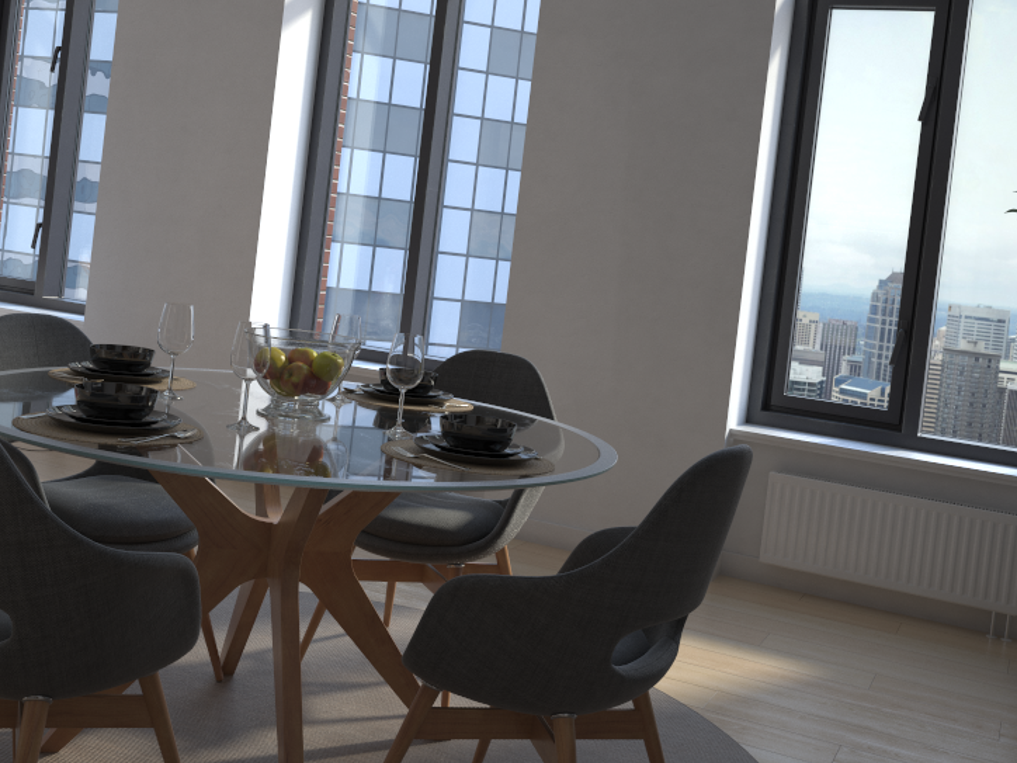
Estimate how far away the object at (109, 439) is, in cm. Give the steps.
Edges: (14, 427), (203, 437)
Actual size ≈ 36.8 cm
Size in the image = sqrt((203 - 14)^2 + (437 - 427)^2) = 189 px
Focal length ≈ 1250 px
Depth = focal length * actual size / size in the image = 1250 * 36.8 / 189 = 243.4 cm
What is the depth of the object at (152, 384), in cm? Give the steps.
Edges: (49, 373), (196, 387)
Actual size ≈ 37.1 cm
Size in the image = sqrt((196 - 49)^2 + (387 - 373)^2) = 148 px
Depth = focal length * actual size / size in the image = 1250 * 37.1 / 148 = 313.3 cm
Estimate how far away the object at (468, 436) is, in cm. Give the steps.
Edges: (419, 445), (529, 446)
Actual size ≈ 22.6 cm
Size in the image = sqrt((529 - 419)^2 + (446 - 445)^2) = 110 px
Depth = focal length * actual size / size in the image = 1250 * 22.6 / 110 = 256.8 cm
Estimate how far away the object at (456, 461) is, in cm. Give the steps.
Edges: (385, 453), (552, 465)
Actual size ≈ 34.4 cm
Size in the image = sqrt((552 - 385)^2 + (465 - 453)^2) = 167 px
Depth = focal length * actual size / size in the image = 1250 * 34.4 / 167 = 257.5 cm
